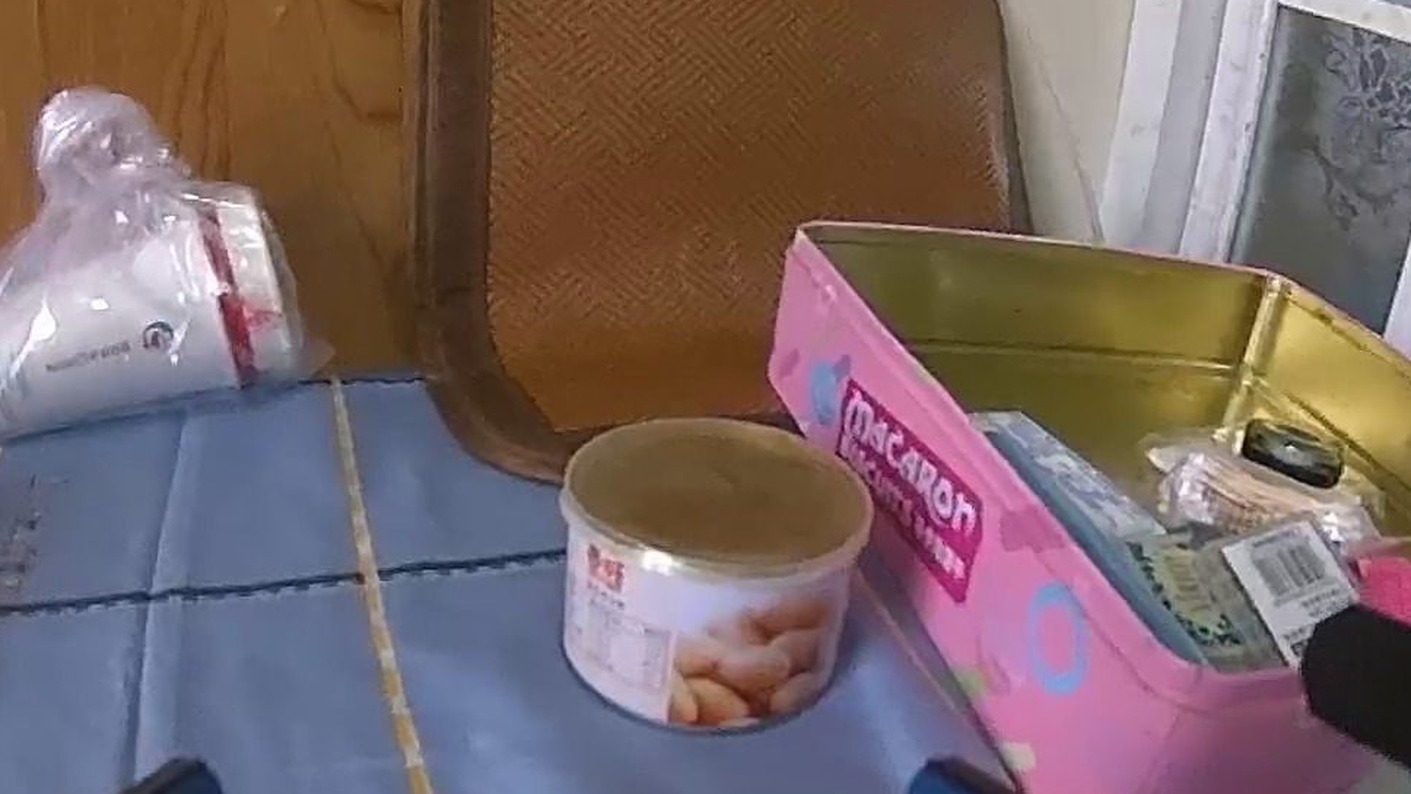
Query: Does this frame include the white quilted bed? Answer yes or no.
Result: No.
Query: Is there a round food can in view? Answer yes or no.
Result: Yes.
